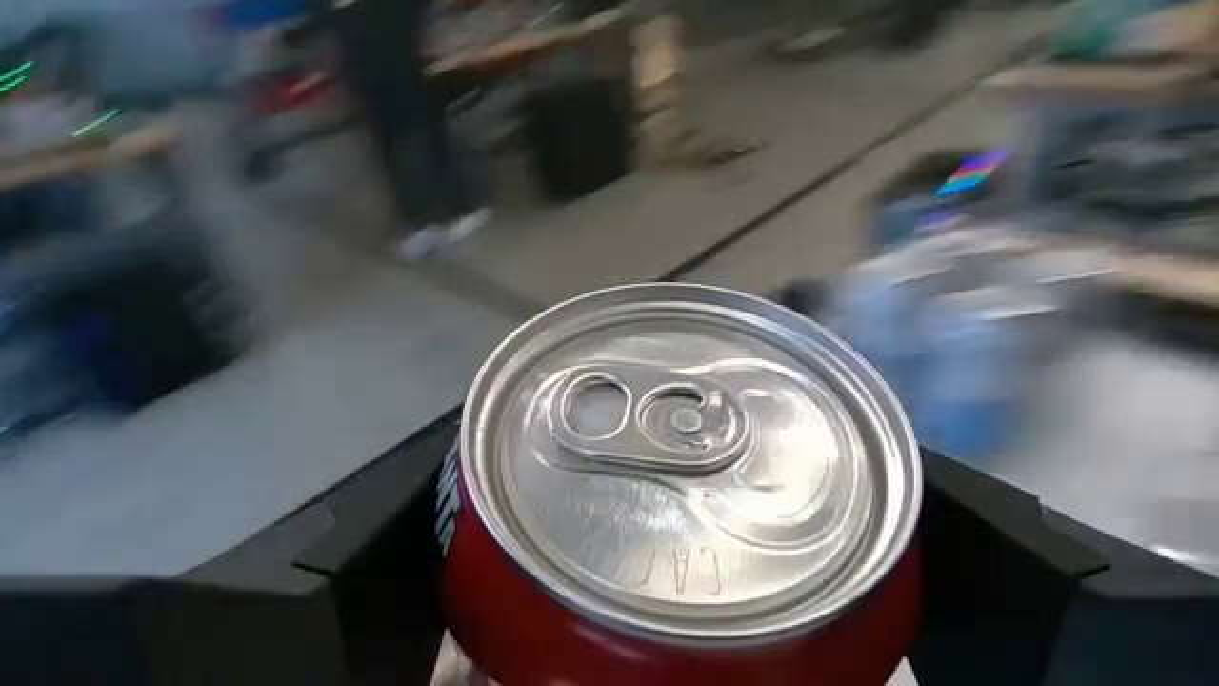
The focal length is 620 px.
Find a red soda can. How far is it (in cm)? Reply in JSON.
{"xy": [682, 473], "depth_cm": 7.4}
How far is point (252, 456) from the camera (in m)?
2.006
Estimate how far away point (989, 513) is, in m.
0.072
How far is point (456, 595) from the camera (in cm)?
7.3
